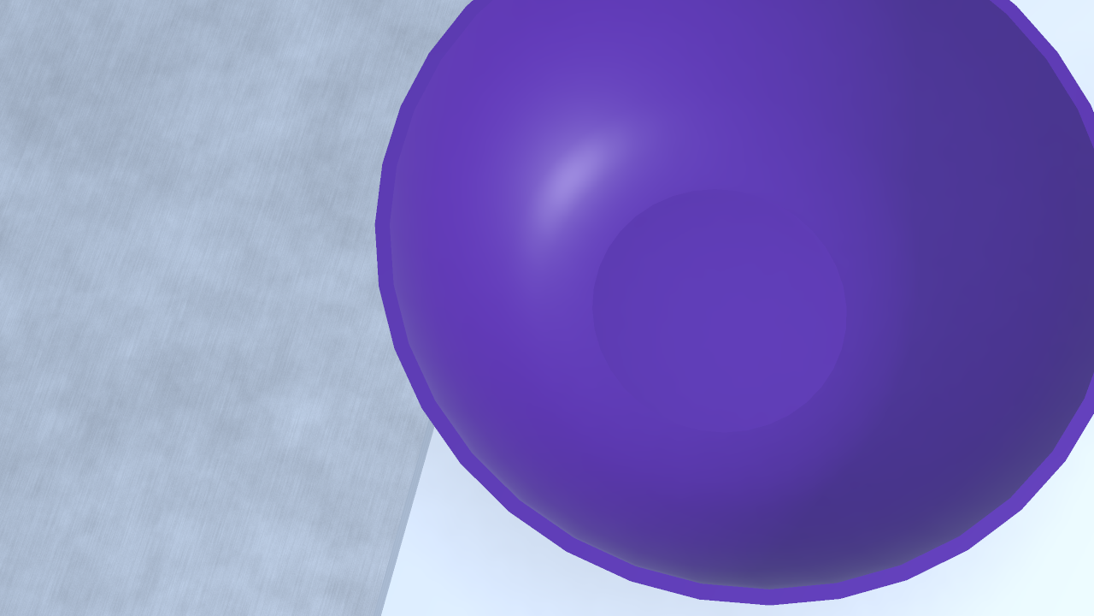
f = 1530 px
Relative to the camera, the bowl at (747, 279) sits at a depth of 0.366 meters.
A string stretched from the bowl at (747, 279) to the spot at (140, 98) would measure 1.081 meters.
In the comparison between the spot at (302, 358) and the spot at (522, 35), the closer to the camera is the spot at (522, 35).
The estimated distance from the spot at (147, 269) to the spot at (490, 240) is 1.008 meters.
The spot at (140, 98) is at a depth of 1.351 meters.
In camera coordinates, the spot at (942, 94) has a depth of 0.348 meters.
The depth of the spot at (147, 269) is 1.304 meters.
